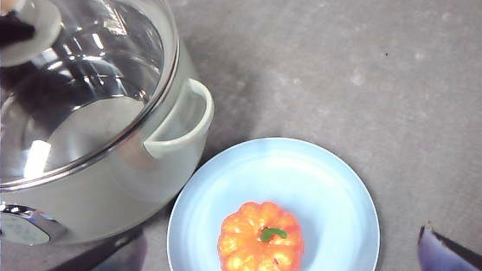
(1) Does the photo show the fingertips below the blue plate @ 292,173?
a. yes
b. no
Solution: a
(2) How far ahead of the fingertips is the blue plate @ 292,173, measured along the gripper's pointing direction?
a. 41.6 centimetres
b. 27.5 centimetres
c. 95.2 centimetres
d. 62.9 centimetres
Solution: b
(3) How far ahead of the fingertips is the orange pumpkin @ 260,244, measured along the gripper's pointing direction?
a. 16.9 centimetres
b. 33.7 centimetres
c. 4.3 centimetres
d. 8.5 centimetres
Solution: a
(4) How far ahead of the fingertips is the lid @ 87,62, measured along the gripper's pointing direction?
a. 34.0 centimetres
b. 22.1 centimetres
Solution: a
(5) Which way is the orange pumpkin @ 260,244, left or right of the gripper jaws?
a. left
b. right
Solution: a
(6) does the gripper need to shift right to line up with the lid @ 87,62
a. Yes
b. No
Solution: b
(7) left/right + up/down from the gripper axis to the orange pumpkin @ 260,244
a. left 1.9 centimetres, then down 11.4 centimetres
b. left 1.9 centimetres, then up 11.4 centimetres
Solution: a
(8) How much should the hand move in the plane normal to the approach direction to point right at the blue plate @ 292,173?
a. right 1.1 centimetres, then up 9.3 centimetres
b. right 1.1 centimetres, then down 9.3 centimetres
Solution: b
